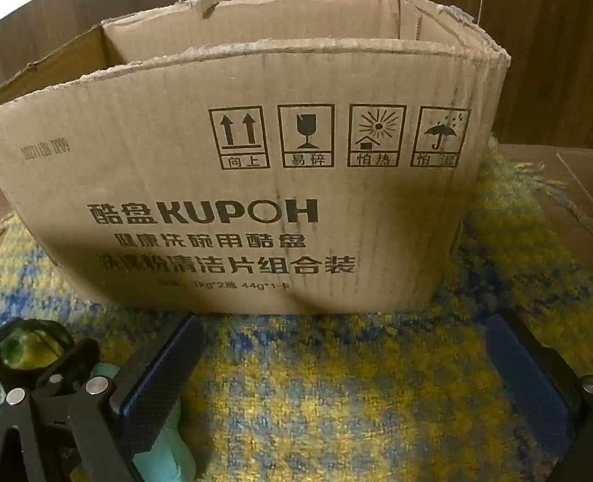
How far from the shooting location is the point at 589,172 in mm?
276

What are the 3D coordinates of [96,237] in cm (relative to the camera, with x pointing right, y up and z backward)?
(-9.9, 0.0, -14.8)

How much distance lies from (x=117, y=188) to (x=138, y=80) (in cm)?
4.9

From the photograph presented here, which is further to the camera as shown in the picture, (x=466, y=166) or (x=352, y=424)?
(x=352, y=424)

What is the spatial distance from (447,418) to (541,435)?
0.323ft

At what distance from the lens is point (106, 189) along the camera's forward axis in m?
0.12

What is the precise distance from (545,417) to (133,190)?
0.500 feet

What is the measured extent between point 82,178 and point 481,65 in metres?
0.15

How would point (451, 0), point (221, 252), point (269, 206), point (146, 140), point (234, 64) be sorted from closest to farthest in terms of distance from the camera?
point (234, 64) → point (146, 140) → point (269, 206) → point (221, 252) → point (451, 0)

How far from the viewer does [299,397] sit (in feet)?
0.54

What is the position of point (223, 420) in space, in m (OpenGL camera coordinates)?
(-0.041, -0.094, -0.159)

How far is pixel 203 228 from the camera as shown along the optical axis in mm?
137

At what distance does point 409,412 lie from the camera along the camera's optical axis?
0.15m

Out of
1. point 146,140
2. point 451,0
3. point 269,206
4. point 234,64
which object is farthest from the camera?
point 451,0

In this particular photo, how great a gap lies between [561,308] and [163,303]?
0.25 meters

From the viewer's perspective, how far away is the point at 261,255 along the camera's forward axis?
0.489ft

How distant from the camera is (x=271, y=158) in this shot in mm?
109

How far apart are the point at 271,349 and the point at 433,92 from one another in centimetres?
15.1

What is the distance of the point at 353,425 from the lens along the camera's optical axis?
152 millimetres

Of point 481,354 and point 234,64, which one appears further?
point 481,354

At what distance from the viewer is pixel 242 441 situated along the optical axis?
151 mm

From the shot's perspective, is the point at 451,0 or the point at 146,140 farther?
the point at 451,0

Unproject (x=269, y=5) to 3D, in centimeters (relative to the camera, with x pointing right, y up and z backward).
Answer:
(-2.3, 15.3, -18.6)
